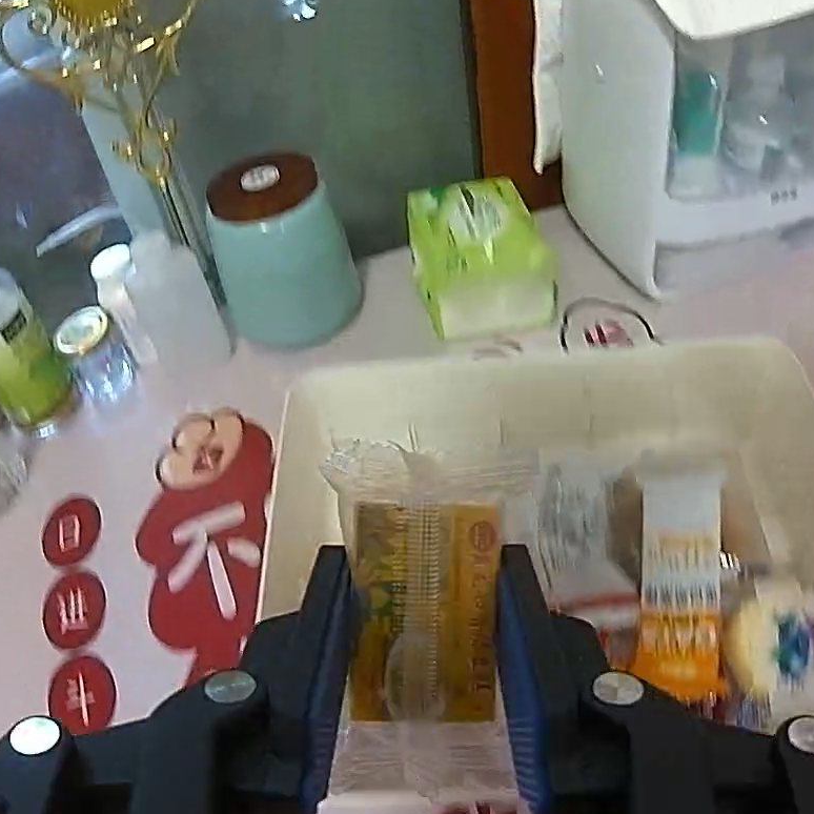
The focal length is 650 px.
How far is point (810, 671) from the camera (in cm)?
26.0
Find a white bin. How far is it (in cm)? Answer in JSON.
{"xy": [784, 436], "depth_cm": 36.6}
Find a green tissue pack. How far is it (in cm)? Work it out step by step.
Location: (480, 260)
Opposite edges: (412, 269), (552, 251)
Span in pixels = sqrt((552 - 412)^2 + (269 - 251)^2) = 141 px
True span: about 11.1 cm
Depth = focal length * true span / span in pixels = 650 * 11.1 / 141 = 51.2 cm
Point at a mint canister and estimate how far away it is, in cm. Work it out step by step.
Location: (280, 260)
Opposite edges: (218, 271), (343, 233)
Span in pixels = sqrt((343 - 218)^2 + (271 - 233)^2) = 131 px
True span: about 10.3 cm
Depth = focal length * true span / span in pixels = 650 * 10.3 / 131 = 51.1 cm
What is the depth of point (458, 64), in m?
0.535
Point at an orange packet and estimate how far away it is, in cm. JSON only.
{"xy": [674, 596], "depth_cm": 30.2}
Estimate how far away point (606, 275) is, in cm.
54.8
